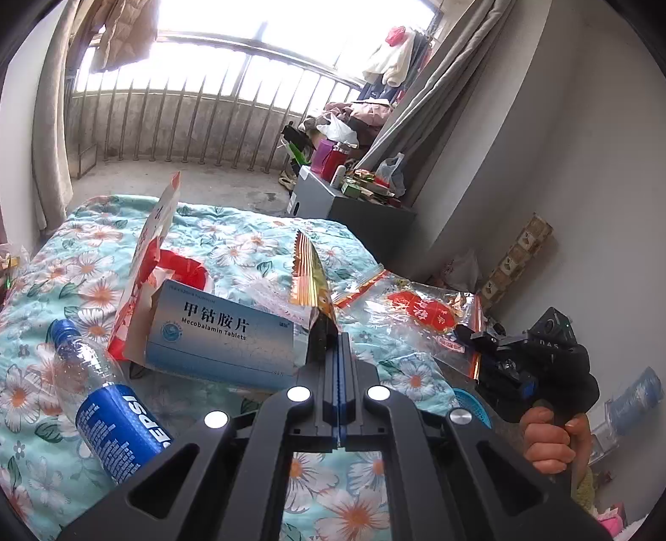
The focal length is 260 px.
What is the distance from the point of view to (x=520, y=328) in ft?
4.593

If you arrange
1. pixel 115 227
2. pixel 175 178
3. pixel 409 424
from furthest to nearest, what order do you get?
1. pixel 115 227
2. pixel 175 178
3. pixel 409 424

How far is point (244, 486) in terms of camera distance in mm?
41

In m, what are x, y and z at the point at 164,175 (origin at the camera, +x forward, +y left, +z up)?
(1.515, 1.215, 0.704)

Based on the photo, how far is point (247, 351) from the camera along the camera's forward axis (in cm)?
20.9

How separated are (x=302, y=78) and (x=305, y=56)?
230mm

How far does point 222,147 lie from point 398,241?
163.1cm

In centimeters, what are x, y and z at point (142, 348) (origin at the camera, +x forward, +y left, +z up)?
(16.2, 15.3, -6.1)

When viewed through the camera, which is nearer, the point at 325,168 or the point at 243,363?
the point at 243,363

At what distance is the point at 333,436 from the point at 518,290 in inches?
72.95

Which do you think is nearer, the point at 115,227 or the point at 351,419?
the point at 351,419

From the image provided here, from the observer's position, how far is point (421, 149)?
4.496 feet

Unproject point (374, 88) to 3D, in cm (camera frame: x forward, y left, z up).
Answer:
(181.9, -35.0, 156.4)

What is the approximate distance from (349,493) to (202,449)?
0.617 ft

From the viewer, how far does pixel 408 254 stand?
1.537 metres

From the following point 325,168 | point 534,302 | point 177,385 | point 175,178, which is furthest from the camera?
point 534,302

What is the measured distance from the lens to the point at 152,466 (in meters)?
0.039

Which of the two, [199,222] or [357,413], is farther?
[199,222]

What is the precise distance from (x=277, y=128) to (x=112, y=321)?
2209 millimetres

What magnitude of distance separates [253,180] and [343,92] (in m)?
1.127

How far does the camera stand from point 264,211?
1.597m

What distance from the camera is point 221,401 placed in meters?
0.195

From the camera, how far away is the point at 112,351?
16.0cm
